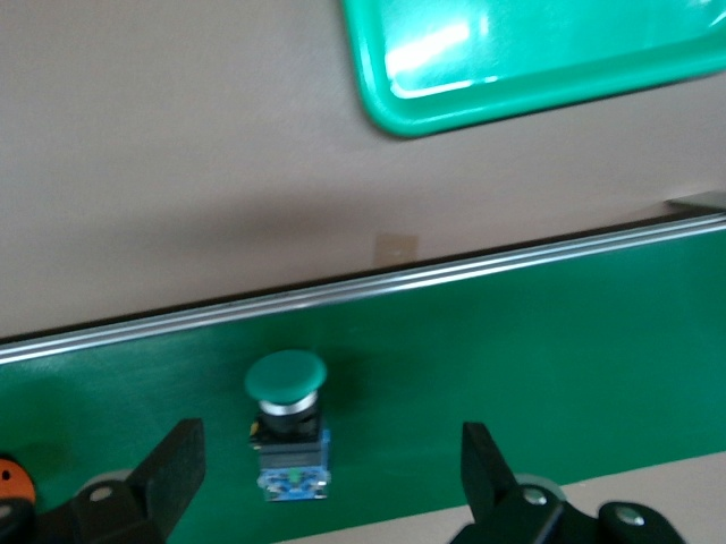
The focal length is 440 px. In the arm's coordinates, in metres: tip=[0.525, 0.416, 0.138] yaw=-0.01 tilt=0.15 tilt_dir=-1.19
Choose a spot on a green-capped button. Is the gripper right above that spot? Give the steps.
Green-capped button: pixel (284, 376)
Going straight down, the gripper lands at: (336, 351)
Gap right in the picture ≈ -0.027 m
Gap up in the picture ≈ -0.008 m
Picture right, in the arm's axes = (cos(yaw), sin(yaw)) = (cos(-0.01), sin(-0.01)) = (1.000, -0.010)
Picture up, in the arm's axes = (-sin(yaw), cos(yaw)) = (0.010, 1.000)
Move = gap right * picture right + gap up * picture up = -0.027 * (1.000, -0.010) + (-0.008) * (0.010, 1.000) = (-0.027, -0.008) m
New position = tip + move = (0.525, 0.416) + (-0.027, -0.008) = (0.498, 0.408) m
Distance to move = sqrt((-0.027)^2 + (-0.008)^2) = 0.028 m
Lined up (within 0.02 m)? 0.028 >= 0.02, so no
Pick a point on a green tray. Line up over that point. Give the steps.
Green tray: pixel (442, 65)
Going straight down, the gripper lands at: (336, 351)
Gap right in the picture ≈ 0.068 m
Gap up in the picture ≈ 0.154 m
Picture right, in the arm's axes = (cos(yaw), sin(yaw)) = (cos(-0.01), sin(-0.01)) = (1.000, -0.010)
Picture up, in the arm's axes = (-sin(yaw), cos(yaw)) = (0.010, 1.000)
Move = gap right * picture right + gap up * picture up = 0.068 * (1.000, -0.010) + 0.154 * (0.010, 1.000) = (0.070, 0.153) m
New position = tip + move = (0.525, 0.416) + (0.070, 0.153) = (0.595, 0.569) m
Distance to move = sqrt(0.070^2 + 0.153^2) = 0.168 m
Lined up before the move (within 0.02 m)? 0.168 >= 0.02, so no
